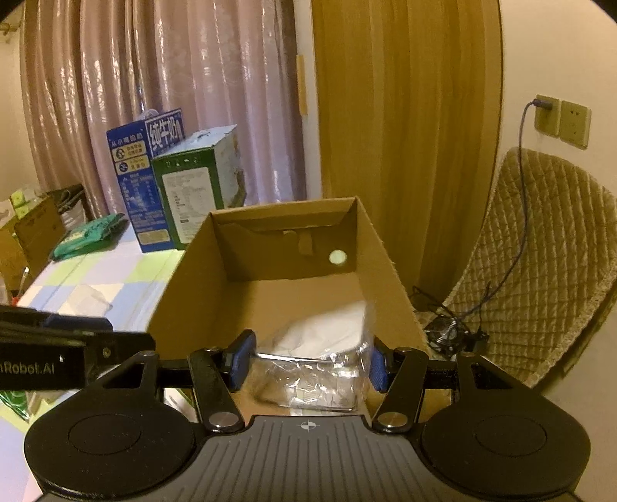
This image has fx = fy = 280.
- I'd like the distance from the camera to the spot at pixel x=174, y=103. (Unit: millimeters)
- 1178 mm.
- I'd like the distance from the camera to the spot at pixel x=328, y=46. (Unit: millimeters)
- 487 mm.
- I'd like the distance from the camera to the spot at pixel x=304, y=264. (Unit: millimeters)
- 439 mm.
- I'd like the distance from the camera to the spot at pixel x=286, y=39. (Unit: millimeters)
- 1041 mm.
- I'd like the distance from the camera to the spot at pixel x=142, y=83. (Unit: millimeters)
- 1066 mm.
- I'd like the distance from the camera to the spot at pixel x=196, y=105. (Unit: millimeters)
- 1230 mm.
